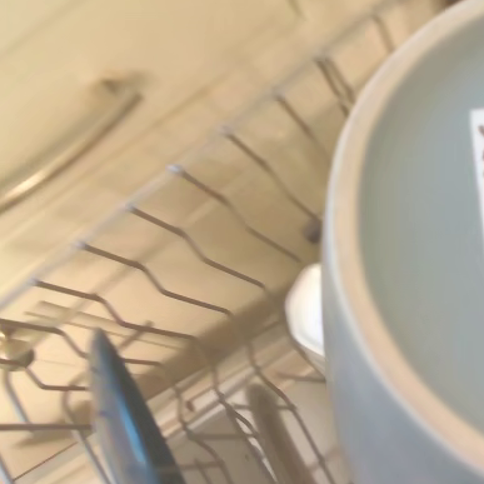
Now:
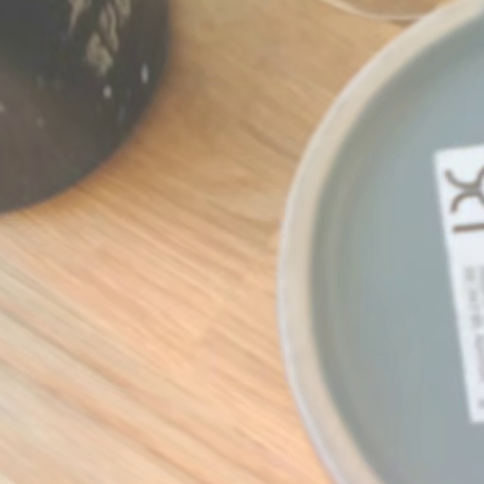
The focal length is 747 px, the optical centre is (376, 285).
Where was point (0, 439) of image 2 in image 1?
out of view
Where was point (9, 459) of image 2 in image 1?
out of view
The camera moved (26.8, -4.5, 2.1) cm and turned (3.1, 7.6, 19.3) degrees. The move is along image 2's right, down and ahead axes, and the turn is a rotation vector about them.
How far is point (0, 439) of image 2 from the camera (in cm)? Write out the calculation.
In image 1: out of view, so can't triangulate
Depth ≈ 17.5 cm
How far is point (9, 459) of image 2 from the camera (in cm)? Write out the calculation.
In image 1: out of view, so can't triangulate
Depth ≈ 17.4 cm
